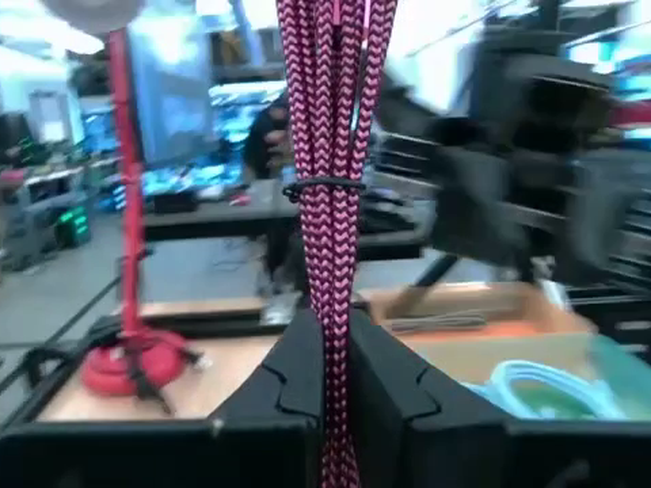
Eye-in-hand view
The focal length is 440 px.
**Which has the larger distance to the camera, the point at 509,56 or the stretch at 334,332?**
the point at 509,56

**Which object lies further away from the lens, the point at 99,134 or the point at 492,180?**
the point at 99,134

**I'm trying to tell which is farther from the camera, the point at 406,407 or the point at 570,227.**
the point at 570,227

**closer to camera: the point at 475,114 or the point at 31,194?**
the point at 475,114

